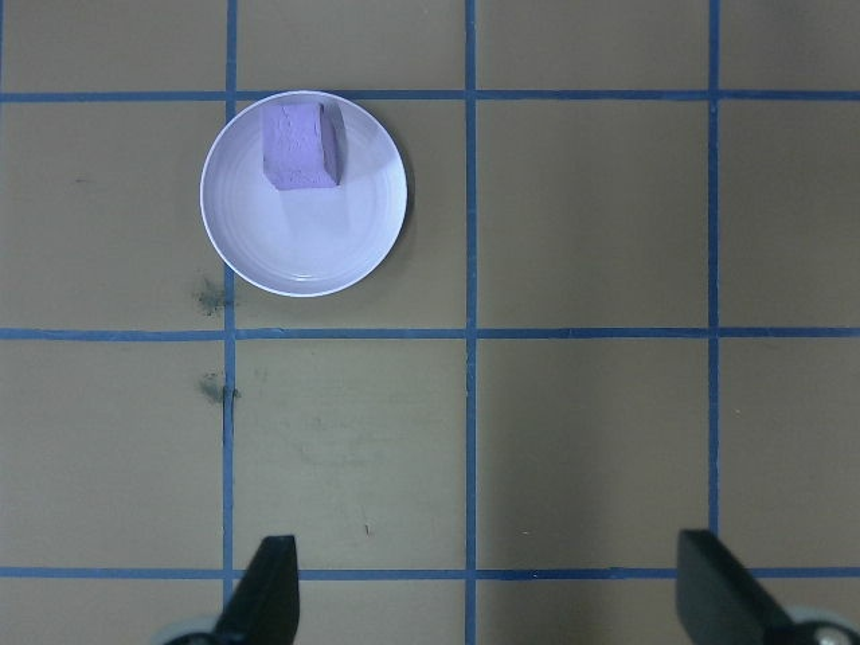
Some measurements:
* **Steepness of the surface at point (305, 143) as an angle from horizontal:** 1°
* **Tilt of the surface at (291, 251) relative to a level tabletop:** 2°
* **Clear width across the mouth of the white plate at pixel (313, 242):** 7.3 inches
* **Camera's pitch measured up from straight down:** 1°
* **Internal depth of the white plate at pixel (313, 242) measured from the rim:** 0.8 inches
